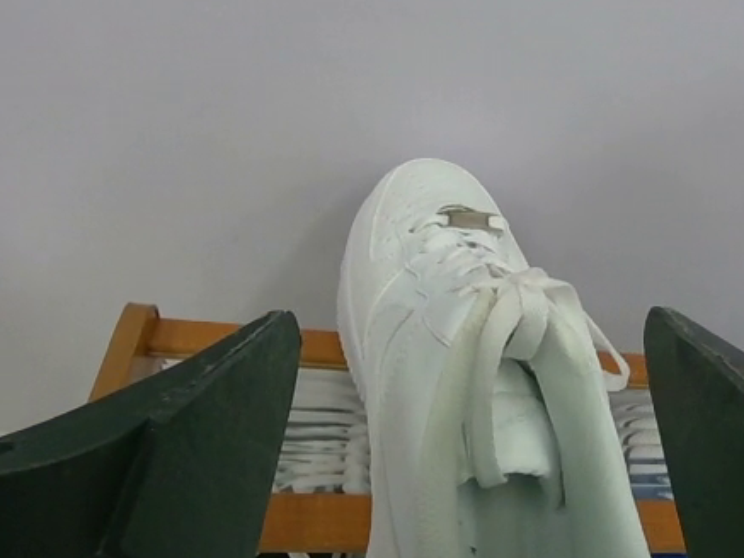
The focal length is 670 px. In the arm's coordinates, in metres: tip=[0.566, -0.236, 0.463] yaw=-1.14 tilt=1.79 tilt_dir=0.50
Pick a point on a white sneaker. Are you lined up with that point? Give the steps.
White sneaker: at (462, 546)
Spot straight below the gripper: (422, 458)
Error right in the image ≈ 0.011 m
Error up in the image ≈ -0.025 m
Image right, in the arm's axes = (cos(yaw), sin(yaw)) = (cos(-1.14), sin(-1.14)) = (0.418, -0.909)
Image up, in the arm's axes = (-sin(yaw), cos(yaw)) = (0.909, 0.418)
Move = error right × image right + error up × image up = 0.011 × (0.418, -0.909) + (-0.025) × (0.909, 0.418) = (-0.018, -0.020) m
Goal = tip + move = (0.566, -0.236) + (-0.018, -0.020) = (0.548, -0.256) m
Length of the move = √((-0.018)² + (-0.020)²) = 0.027 m
Lined up (within 0.02 m)? 0.027 ≥ 0.02, so no
